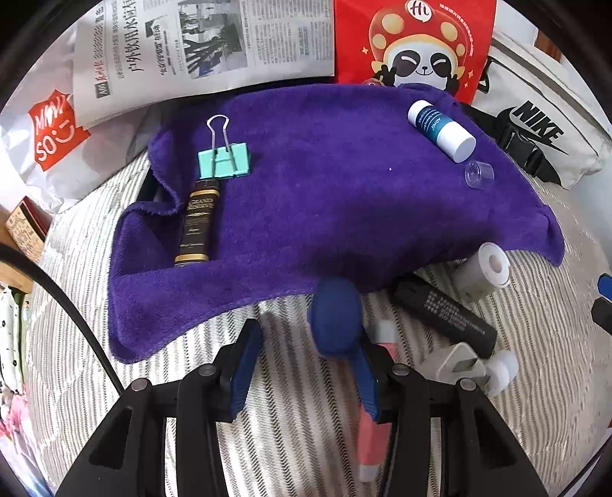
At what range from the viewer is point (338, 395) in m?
0.11

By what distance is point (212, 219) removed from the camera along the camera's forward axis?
0.15 m

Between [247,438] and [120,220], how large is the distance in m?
0.15

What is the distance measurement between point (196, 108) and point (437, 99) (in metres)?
0.28

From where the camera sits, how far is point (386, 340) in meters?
0.11

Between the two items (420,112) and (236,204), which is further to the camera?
(420,112)

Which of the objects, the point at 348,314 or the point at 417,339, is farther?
the point at 417,339

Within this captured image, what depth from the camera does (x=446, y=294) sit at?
0.425 ft

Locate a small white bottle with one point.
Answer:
(501,372)

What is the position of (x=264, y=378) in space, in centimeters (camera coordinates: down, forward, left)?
(6.1, 11.5, 2.0)

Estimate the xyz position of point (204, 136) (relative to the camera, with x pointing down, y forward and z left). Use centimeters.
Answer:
(-13.2, 20.0, 10.0)

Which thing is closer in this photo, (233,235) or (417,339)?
(417,339)

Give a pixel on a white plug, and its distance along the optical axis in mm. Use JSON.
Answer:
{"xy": [451, 363], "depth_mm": 88}

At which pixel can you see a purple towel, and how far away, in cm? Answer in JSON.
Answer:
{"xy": [325, 198], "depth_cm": 16.2}

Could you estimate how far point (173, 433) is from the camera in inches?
3.85

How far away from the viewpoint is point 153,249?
129 mm

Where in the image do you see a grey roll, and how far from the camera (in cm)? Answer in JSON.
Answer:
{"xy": [484, 273], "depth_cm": 10.3}

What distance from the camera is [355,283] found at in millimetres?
122

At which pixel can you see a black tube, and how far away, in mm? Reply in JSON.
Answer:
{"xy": [443, 317], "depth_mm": 113}

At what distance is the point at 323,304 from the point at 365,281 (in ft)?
0.12

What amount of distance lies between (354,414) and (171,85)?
288 millimetres

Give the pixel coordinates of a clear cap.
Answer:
(478,174)

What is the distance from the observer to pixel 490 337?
0.345ft
